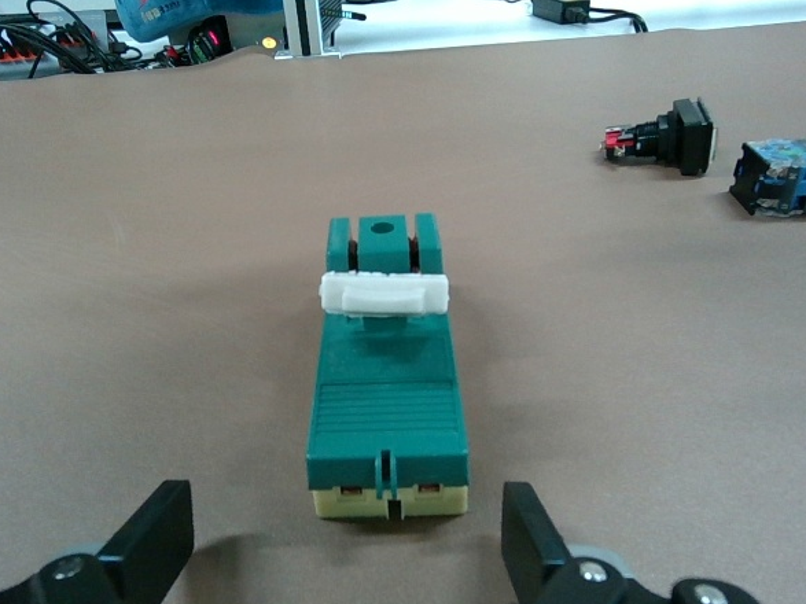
The switch at (387, 389) lies roughly 4.3 centimetres from the fingertips.
